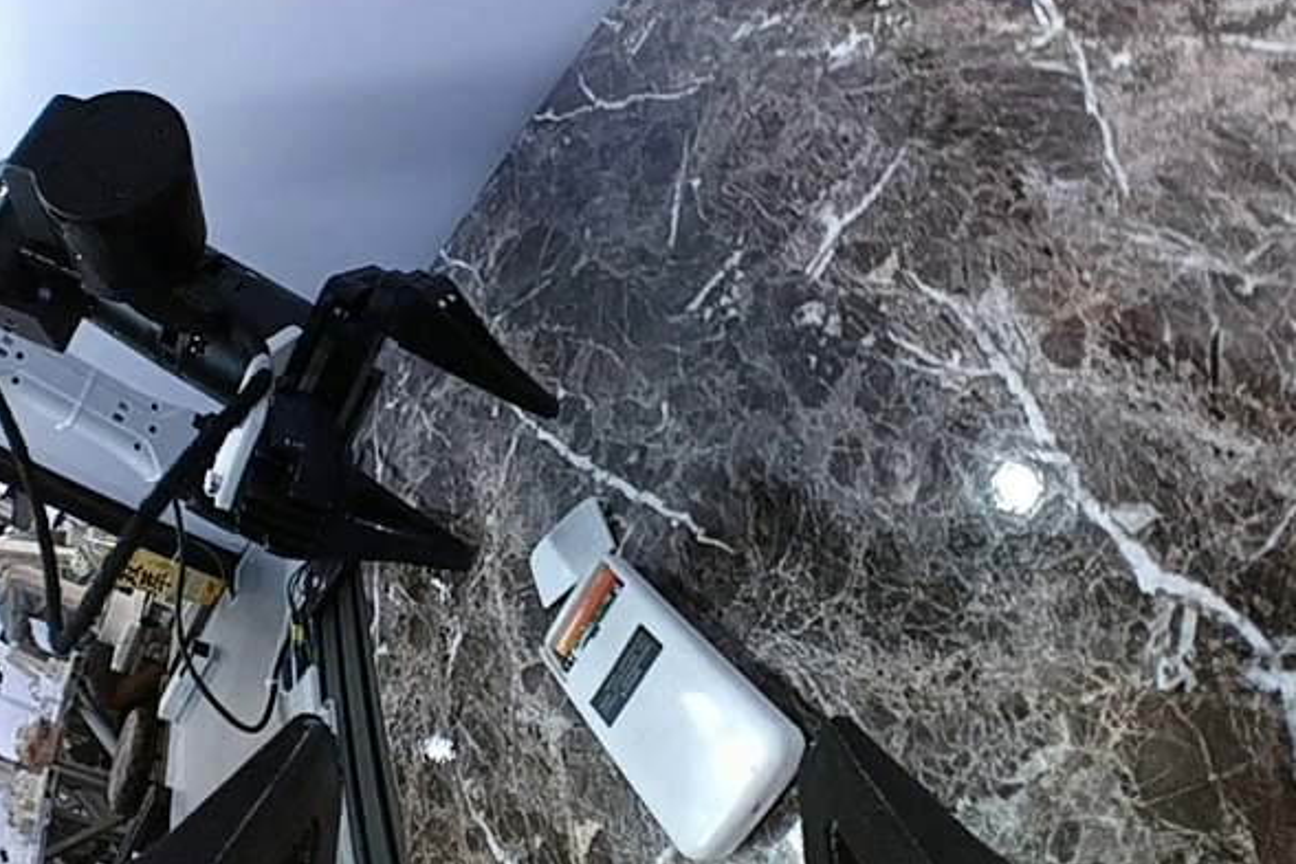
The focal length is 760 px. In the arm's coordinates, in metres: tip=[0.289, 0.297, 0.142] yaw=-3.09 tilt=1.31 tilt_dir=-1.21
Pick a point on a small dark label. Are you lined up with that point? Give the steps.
Small dark label: at (643, 649)
Spot straight below the gripper: (961, 797)
Gap right in the image ≈ -0.098 m
Gap up in the image ≈ 0.074 m
Image right, in the arm's axes = (cos(yaw), sin(yaw)) = (cos(-3.09), sin(-3.09)) = (-0.999, -0.052)
Image up, in the arm's axes = (-sin(yaw), cos(yaw)) = (0.052, -0.999)
Move = gap right × image right + gap up × image up = -0.098 × (-0.999, -0.052) + 0.074 × (0.052, -0.999) = (0.102, -0.069) m
Goal = tip + move = (0.289, 0.297) + (0.102, -0.069) = (0.391, 0.228) m
Distance to move = √(0.102² + (-0.069)²) = 0.123 m
Lined up (within 0.02 m)? 0.123 ≥ 0.02, so no
